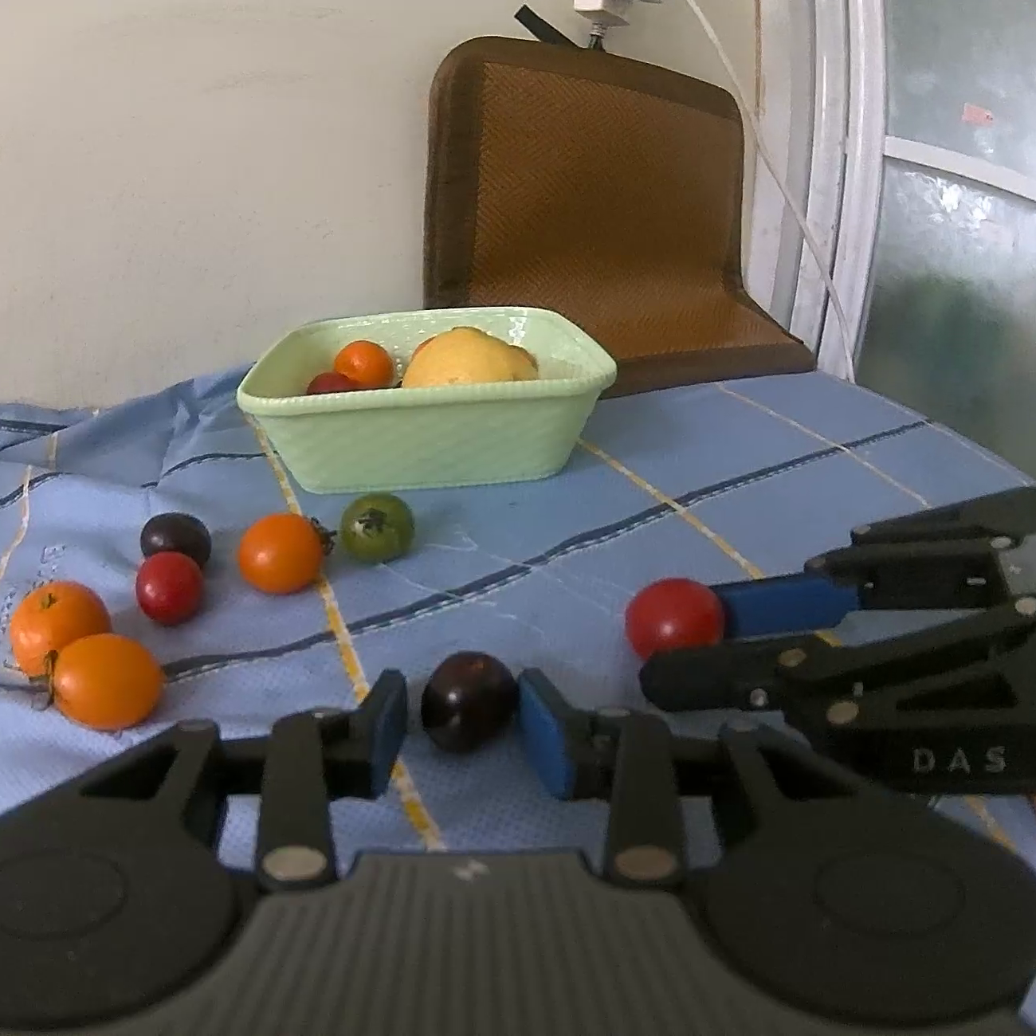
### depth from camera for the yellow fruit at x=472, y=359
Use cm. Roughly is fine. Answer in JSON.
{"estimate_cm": 25}

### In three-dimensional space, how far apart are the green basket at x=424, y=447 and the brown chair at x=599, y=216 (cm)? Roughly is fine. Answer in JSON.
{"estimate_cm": 33}

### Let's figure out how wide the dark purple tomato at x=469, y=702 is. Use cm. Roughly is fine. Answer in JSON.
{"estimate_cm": 3}

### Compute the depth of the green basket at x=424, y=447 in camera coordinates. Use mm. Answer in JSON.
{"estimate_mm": 251}

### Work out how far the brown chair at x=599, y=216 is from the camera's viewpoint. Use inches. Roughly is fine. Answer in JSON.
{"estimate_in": 17}

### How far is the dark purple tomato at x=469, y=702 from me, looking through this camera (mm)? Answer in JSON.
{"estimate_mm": 142}

